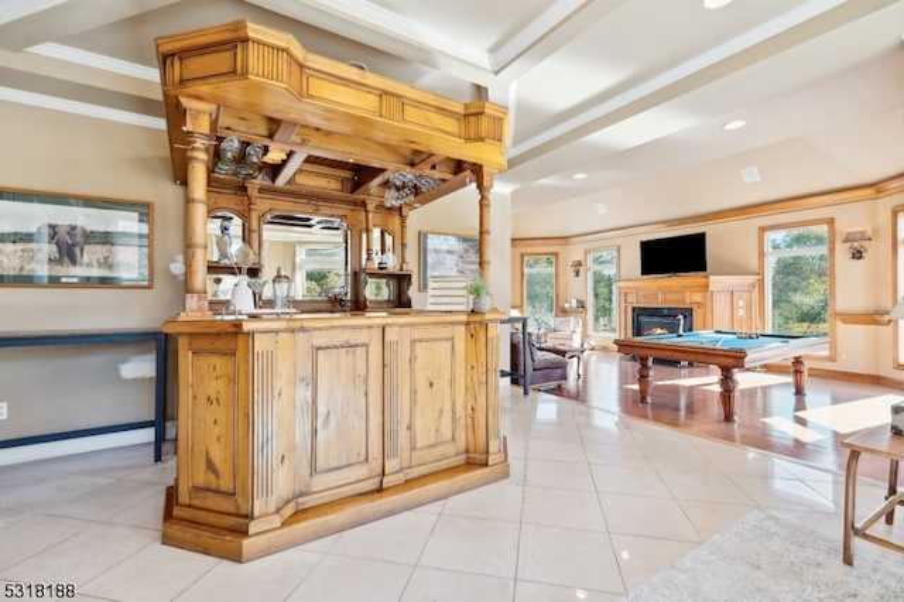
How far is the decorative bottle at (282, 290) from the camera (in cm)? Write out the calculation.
Endpoints: (280, 265), (280, 309)
Real span ~ 31.8 cm
Apparent span = 309 - 265 = 44 px
Focal length ~ 440 px
Distance from the camera = focal length * real span / apparent span = 440 * 31.8 / 44 = 318.0 cm
